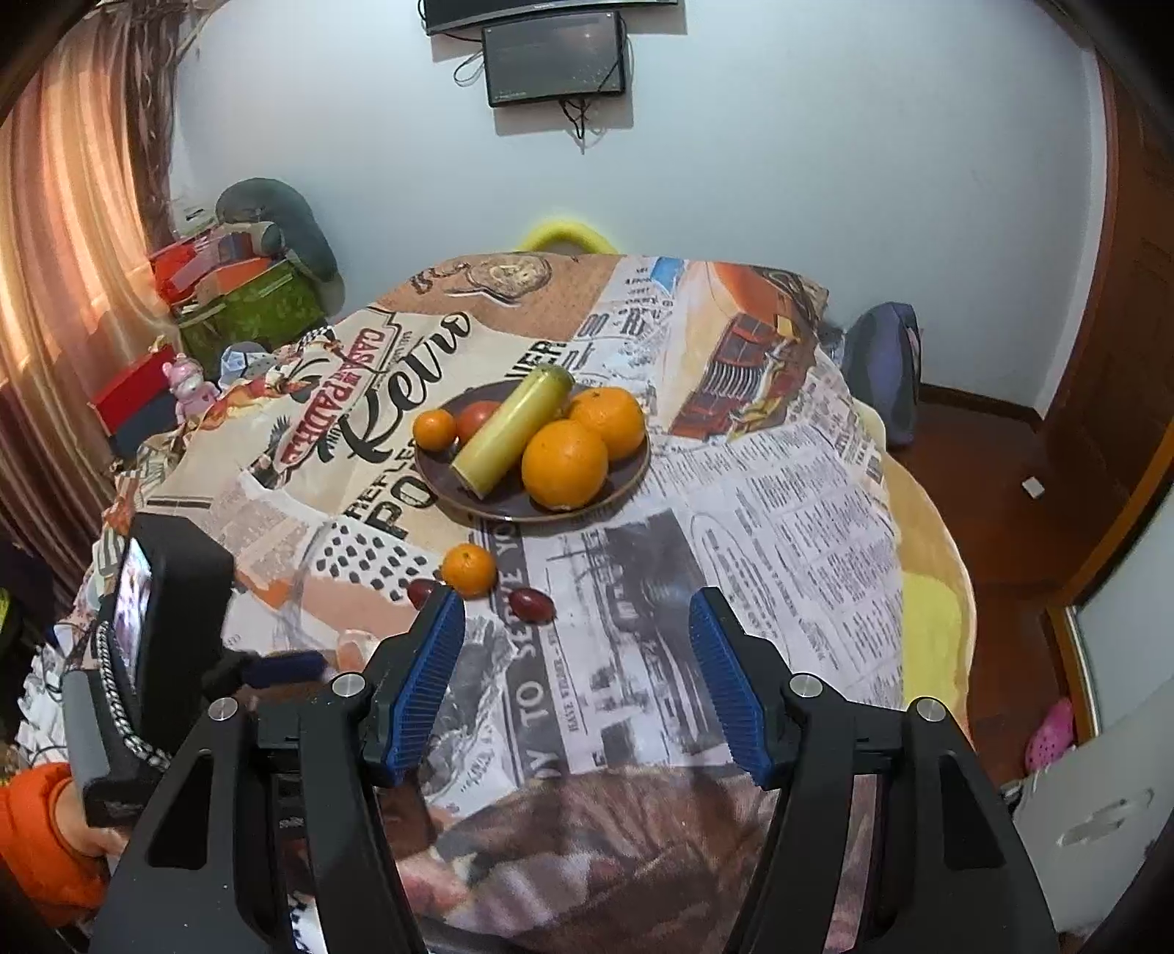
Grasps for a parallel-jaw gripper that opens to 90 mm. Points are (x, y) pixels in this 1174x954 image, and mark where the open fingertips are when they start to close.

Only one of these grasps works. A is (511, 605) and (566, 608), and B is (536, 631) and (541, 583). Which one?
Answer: B

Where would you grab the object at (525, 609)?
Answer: [[529, 630], [531, 584]]

